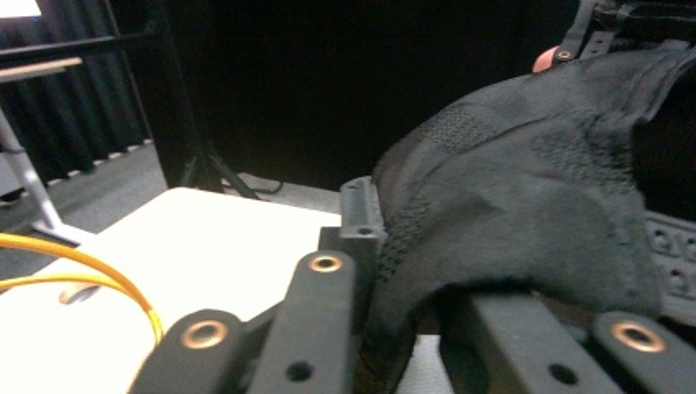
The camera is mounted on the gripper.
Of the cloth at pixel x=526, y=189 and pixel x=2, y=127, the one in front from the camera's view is the cloth at pixel x=526, y=189.
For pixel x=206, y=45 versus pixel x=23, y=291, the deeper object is pixel x=206, y=45.
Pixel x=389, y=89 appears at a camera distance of 4.0 feet.
